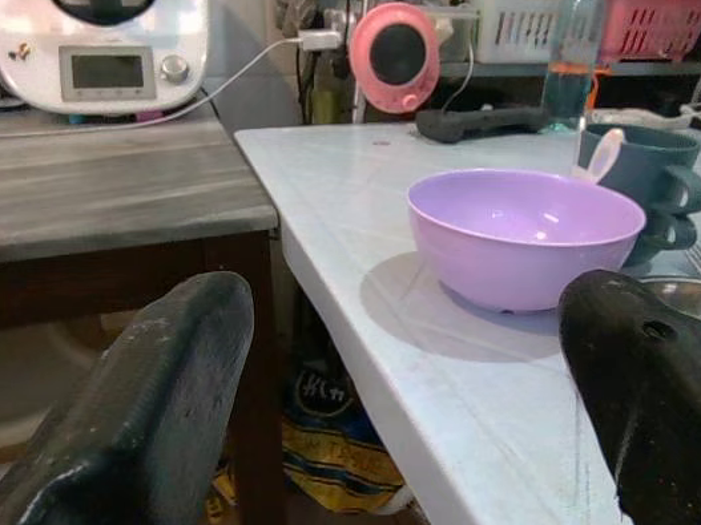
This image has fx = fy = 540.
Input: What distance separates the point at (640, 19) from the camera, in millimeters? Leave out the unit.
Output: 888
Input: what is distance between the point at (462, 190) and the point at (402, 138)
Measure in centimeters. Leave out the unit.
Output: 37.3
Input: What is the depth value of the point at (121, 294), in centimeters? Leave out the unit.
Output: 48.1
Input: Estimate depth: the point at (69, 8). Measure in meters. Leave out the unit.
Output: 0.753
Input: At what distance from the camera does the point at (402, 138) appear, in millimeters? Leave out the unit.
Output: 731
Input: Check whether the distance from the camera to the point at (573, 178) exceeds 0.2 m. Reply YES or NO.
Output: YES
